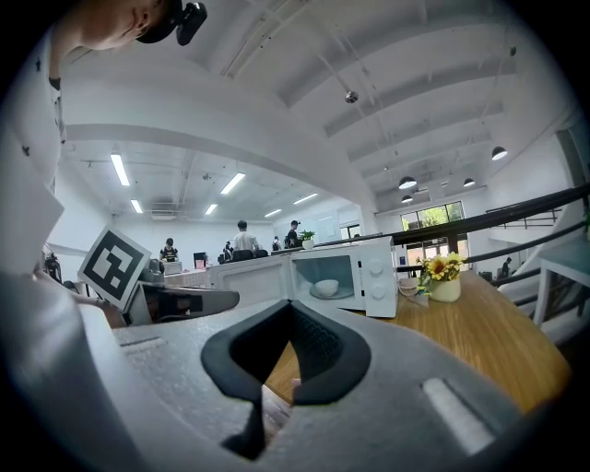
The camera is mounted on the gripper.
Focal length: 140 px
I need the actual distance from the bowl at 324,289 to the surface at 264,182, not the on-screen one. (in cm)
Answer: Somewhere around 434.1 centimetres.
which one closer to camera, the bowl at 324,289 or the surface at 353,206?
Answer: the bowl at 324,289
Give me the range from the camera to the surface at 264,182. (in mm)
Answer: Approximately 4340 millimetres.
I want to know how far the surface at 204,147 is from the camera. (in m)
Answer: About 1.194 metres.
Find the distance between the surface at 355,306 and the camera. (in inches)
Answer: Looks like 17.6 inches.
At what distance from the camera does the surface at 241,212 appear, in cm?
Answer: That's 537.7 centimetres.
